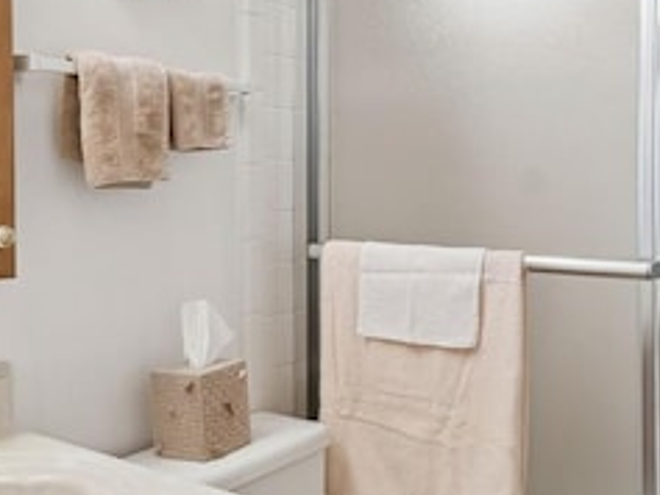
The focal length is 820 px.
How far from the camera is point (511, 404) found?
156 cm

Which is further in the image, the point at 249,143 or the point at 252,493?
the point at 249,143

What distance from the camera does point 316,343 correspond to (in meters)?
1.98

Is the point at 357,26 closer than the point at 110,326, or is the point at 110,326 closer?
the point at 110,326

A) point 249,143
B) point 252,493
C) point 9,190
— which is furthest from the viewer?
point 249,143

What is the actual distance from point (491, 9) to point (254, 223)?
27.8 inches

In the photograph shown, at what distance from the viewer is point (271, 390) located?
195 cm

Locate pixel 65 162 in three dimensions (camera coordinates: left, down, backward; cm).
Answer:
(46, -16, -146)

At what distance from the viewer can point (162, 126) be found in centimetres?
146

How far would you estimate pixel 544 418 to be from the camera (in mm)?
1730

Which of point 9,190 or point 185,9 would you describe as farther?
point 185,9

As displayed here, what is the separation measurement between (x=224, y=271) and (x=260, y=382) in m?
0.29

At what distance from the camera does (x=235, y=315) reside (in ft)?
6.03

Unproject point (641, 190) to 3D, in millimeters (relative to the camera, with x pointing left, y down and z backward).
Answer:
(-570, -107, -1448)

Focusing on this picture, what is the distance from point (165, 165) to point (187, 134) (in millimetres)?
74

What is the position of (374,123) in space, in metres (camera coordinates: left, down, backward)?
(-0.11, -0.29, -1.87)

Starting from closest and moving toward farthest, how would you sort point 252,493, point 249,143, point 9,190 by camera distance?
point 9,190 < point 252,493 < point 249,143

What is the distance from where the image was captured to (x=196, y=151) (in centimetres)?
161

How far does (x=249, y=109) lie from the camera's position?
1.83 metres

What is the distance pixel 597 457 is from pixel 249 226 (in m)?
0.87

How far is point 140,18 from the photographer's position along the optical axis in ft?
5.13

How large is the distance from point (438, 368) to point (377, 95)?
632 mm

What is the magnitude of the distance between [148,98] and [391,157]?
61 cm
